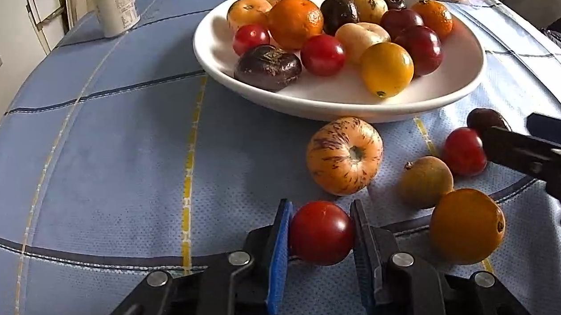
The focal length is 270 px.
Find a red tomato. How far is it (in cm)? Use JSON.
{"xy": [321, 232], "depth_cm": 10.1}
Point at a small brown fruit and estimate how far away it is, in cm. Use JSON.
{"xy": [425, 182], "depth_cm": 13.1}
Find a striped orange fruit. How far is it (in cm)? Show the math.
Location: (344, 156)
Edge pixels: (310, 174), (381, 137)
Size in pixels = √((381 - 310)² + (174 - 137)²) = 80 px
True size ≈ 4.0 cm
Distance from the camera = focal length · true size / size in pixels = 270 · 4.0 / 80 = 13.5 cm
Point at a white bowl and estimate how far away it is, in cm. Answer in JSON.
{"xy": [337, 111], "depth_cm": 14.0}
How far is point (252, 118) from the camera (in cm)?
18.6
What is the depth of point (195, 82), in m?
0.213
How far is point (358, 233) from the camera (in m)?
0.095
